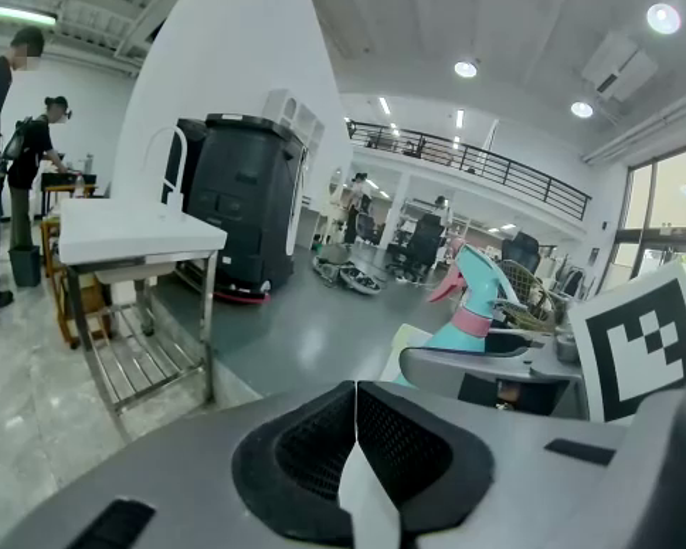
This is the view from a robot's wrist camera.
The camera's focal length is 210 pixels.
The spot at [192, 166] vs the spot at [444, 111]: is the first one farther from the camera?

No

distance from camera to the spot at [322, 325]?

125 cm

depth from camera for the spot at [553, 271]

404 cm

I want to know how far the spot at [214, 224] is from the camera.

106 cm

Straight-line distance, the spot at [319, 302] to the spot at [214, 224]?

85 cm

What is the direct line distance between the spot at [322, 325] and the spot at [417, 258]?

227 cm

Estimate the distance from the camera to the spot at [319, 302].

153 cm

